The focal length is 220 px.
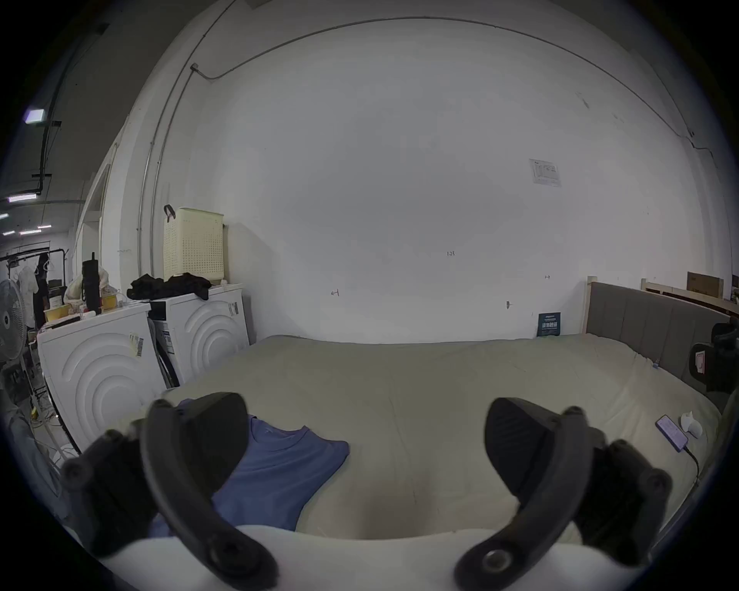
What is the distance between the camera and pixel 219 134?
1.199 m

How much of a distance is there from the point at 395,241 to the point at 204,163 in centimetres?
175.0

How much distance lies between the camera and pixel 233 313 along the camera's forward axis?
1.124m

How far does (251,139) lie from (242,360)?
1.510 m

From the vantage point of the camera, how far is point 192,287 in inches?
33.35

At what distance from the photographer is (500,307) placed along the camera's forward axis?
3.491ft

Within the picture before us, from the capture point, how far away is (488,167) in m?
0.963

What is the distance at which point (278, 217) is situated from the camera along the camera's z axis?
1225 millimetres

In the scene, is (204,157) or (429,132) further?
(204,157)

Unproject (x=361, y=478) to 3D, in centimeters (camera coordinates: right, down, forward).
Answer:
(-1.6, 36.4, 33.5)

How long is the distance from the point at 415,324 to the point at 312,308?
601 millimetres

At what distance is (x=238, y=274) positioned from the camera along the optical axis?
52.69 inches

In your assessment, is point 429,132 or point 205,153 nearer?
point 429,132

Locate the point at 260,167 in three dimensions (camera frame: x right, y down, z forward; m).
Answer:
(-0.741, -0.873, 1.196)

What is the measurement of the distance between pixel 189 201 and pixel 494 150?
7.653ft

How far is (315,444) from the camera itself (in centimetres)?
42.5

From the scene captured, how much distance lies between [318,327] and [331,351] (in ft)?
0.914

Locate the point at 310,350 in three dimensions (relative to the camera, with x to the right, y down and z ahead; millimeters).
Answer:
(-301, 271, 1048)

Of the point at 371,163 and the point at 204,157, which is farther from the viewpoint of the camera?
the point at 204,157

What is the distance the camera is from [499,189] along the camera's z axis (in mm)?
972

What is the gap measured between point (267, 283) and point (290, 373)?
722 millimetres
